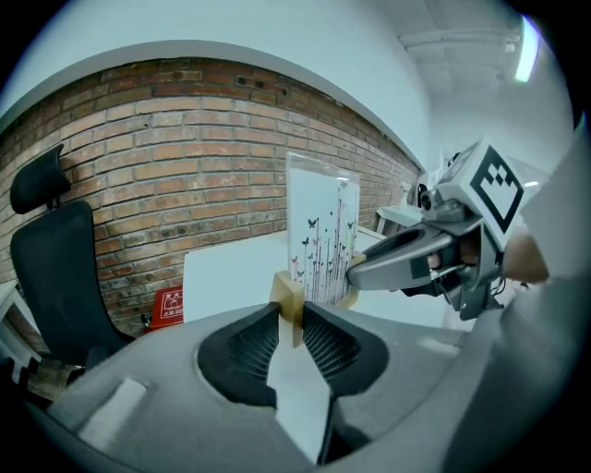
How far does the camera sit from the panel at x=319, y=243 (cm)? No need to be exact. Digits only.
Answer:
11
From where the camera stands, is point x=246, y=139 or point x=259, y=323 closer?
Answer:
point x=259, y=323
Compute the depth of point x=239, y=126 in camera coordinates. (Unit: cm) No need to be exact. Digits only.
Answer:
44
